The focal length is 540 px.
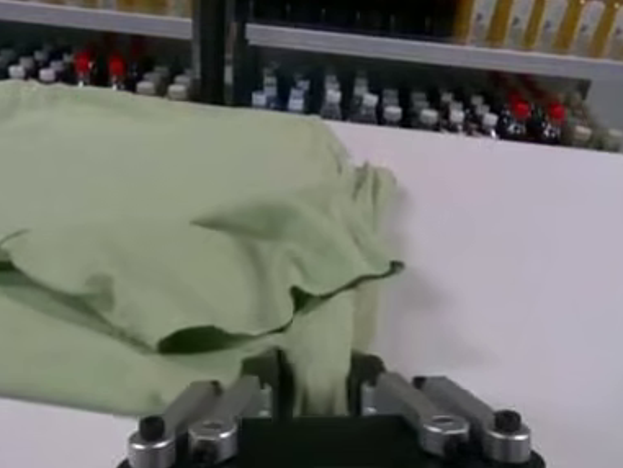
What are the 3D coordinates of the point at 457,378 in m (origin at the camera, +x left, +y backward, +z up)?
(-0.064, -0.235, -0.064)

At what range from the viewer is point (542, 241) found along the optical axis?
13.42 inches

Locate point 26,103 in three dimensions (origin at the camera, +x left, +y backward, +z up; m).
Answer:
(0.224, -0.416, 0.102)

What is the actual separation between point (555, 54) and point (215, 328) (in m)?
1.131

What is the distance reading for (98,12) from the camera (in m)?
1.094

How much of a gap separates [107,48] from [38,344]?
1.229 meters

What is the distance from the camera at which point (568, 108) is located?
1279 mm

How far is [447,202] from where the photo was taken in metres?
0.372

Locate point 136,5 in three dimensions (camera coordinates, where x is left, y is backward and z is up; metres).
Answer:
(0.368, -1.124, 0.478)

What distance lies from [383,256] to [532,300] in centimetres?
8.4

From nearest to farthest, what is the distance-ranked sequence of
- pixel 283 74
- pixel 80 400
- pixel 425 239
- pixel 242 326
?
pixel 80 400 < pixel 242 326 < pixel 425 239 < pixel 283 74

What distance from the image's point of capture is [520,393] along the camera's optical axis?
0.232 metres

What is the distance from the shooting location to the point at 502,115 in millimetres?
1240

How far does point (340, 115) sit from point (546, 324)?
3.262 feet

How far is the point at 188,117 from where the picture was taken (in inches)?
17.23

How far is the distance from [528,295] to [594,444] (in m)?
0.094

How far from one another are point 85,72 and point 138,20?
186 mm

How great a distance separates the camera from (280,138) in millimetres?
424

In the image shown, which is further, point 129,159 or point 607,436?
point 129,159

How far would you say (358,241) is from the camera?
0.295 m

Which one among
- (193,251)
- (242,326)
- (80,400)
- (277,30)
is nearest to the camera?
(80,400)

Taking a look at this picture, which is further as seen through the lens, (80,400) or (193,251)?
(193,251)

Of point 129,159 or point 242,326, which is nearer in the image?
point 242,326
